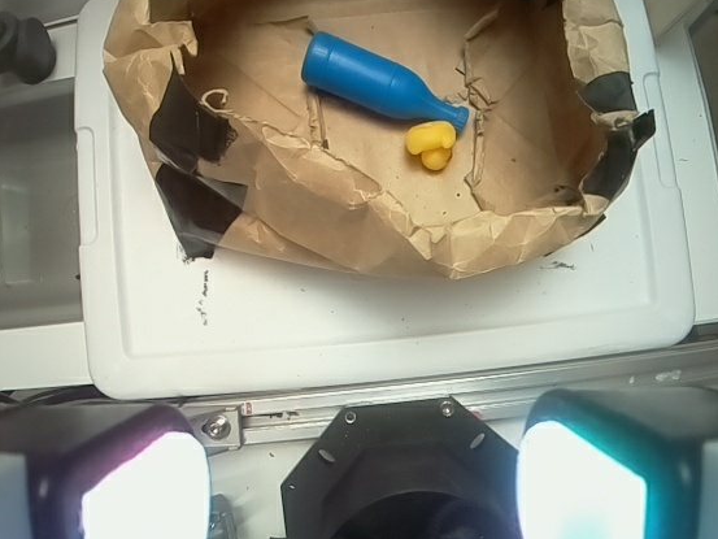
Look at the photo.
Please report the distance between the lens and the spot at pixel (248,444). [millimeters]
272 mm
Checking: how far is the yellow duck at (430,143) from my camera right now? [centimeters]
27.4 cm
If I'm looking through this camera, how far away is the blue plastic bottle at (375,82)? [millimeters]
270 mm
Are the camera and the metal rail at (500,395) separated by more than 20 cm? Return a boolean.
true
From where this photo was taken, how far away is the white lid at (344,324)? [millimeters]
279 mm
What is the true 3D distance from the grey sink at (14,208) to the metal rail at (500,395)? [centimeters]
36.4 cm
